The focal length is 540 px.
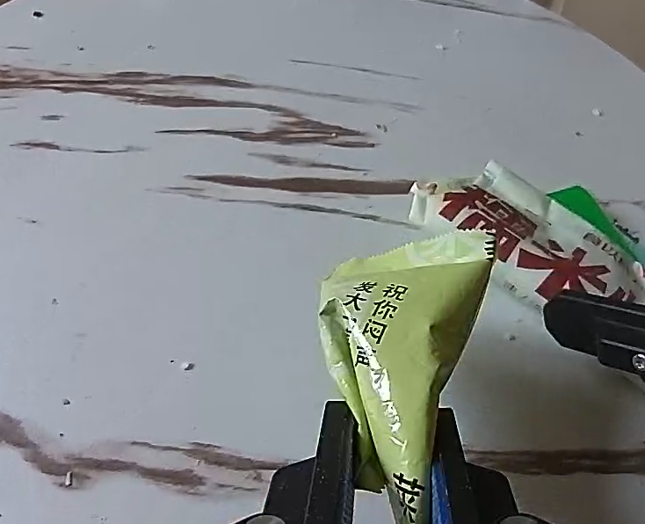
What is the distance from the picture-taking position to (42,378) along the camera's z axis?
6.85 inches

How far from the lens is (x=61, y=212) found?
224 mm

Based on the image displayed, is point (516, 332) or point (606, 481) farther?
point (516, 332)

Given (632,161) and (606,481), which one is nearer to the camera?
(606,481)

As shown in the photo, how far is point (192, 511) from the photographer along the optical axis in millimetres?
150

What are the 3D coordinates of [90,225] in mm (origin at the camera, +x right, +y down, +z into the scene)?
(-98, -16, 220)

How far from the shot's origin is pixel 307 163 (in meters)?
0.25

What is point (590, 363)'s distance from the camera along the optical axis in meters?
0.18

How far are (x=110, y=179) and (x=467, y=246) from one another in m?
0.17

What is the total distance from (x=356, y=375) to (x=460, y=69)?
256 millimetres

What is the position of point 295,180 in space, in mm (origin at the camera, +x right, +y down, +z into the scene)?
(-12, -35, 242)

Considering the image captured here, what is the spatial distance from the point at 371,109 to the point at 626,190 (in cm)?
13.9

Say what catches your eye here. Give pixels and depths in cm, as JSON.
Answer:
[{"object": "crumpled light-green snack wrapper", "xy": [401, 339], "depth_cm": 11.6}]

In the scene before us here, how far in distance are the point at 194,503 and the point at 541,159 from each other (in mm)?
223

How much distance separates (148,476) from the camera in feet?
0.51

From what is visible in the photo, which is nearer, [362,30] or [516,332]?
[516,332]

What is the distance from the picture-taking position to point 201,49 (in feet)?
1.04

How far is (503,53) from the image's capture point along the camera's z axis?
0.34m
